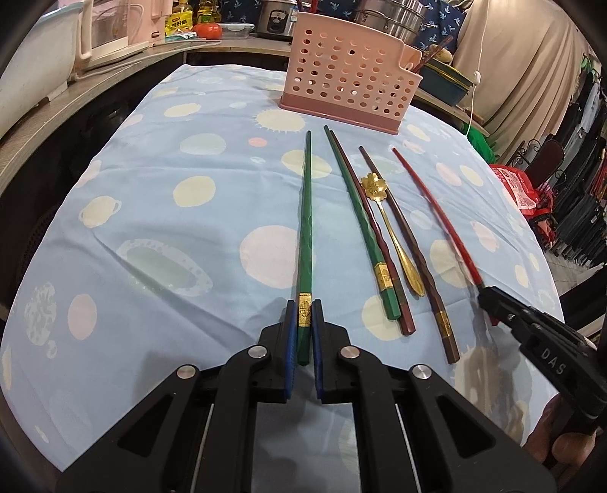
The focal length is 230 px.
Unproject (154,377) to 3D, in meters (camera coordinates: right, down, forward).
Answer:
(-0.078, 0.069, 0.089)

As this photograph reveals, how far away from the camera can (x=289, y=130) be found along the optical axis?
0.804 ft

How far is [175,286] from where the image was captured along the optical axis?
0.121 meters

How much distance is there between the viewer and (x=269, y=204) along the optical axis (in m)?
0.171

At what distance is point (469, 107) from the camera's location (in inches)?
34.58

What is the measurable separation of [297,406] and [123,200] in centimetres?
19.2

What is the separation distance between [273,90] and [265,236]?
0.999 feet

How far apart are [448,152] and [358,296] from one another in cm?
36.2

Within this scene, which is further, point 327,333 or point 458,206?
point 458,206

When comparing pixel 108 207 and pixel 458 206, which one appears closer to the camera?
pixel 108 207

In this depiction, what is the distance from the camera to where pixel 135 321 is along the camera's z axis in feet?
0.335

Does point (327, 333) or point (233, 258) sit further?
point (233, 258)

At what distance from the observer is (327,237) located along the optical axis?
16.5 cm

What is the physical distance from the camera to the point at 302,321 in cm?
12.1

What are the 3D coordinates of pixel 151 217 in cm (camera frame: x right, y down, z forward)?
(-11.1, -2.1, 14.3)

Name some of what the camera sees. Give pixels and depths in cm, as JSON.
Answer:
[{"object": "pink holder", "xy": [349, 72], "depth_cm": 23.5}, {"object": "green chopstick", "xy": [306, 227], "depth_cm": 16.2}, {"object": "gold flower-shaped spoon", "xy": [390, 227], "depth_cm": 18.6}]

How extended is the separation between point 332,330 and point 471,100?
1.439m

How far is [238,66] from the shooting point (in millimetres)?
397
